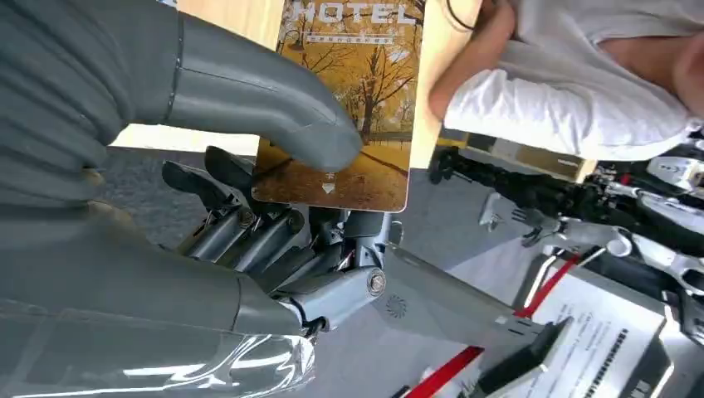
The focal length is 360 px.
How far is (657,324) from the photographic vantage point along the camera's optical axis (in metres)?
4.675

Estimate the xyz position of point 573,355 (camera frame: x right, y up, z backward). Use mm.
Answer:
(3216, -2245, -5187)

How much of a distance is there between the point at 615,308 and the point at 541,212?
4.507m

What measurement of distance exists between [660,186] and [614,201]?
1763 millimetres

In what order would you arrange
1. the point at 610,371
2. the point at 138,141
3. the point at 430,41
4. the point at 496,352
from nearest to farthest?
the point at 138,141
the point at 430,41
the point at 496,352
the point at 610,371

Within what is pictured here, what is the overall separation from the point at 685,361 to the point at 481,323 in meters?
5.252

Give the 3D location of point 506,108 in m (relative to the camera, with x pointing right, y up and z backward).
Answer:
(0.222, 0.136, -0.518)

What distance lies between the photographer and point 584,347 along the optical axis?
16.806 feet

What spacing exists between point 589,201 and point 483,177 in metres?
0.528

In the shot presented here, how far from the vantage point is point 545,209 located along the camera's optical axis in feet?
5.762

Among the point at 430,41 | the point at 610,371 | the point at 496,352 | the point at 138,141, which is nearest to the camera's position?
the point at 138,141

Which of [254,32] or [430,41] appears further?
[430,41]

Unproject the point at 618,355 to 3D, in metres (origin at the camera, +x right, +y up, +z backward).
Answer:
(3.647, -2.116, -4.885)

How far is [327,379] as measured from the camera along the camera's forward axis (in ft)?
7.577

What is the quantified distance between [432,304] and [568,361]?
17.249 feet

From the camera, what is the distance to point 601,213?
1579 millimetres

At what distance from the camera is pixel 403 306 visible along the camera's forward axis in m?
1.348

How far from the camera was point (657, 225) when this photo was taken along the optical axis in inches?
57.32

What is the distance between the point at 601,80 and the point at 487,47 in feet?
0.545

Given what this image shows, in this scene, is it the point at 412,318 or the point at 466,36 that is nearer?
the point at 466,36

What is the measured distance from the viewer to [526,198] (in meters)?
1.818

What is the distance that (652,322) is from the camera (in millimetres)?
4717
